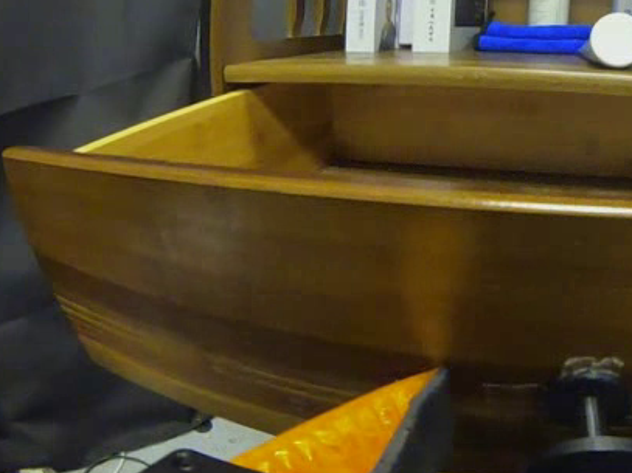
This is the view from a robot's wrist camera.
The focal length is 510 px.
Tell me if point <516, 407> is beyond 7 cm from the camera.
1: Yes
2: No
1
Point <534, 72> closer than the folded blue cloth located at <534, 33>?
1: Yes
2: No
1
Between point <598, 306> and point <233, 402>, what's closest to the camera?
1: point <598, 306>
2: point <233, 402>
1
distance camera point <278, 132>
1: 41.1 cm
2: 67.3 cm
1
how far is the folded blue cloth located at <534, 33> from point <381, 270> in real life
1: 18.0 cm
2: 38.1 cm
3: 170.4 cm
4: 80.6 cm
2
Less than 20 cm between the lens and point <381, 270>?
1: No
2: Yes
2
Please compute the straight-line distance between point <278, 132> and point <598, 306>.
1: 157.4 cm
2: 72.5 cm
3: 15.4 cm
4: 33.4 cm
4
Length of the straight line joining point <241, 227> and point <534, 72>?
1: 10.5 cm
2: 20.8 cm
2
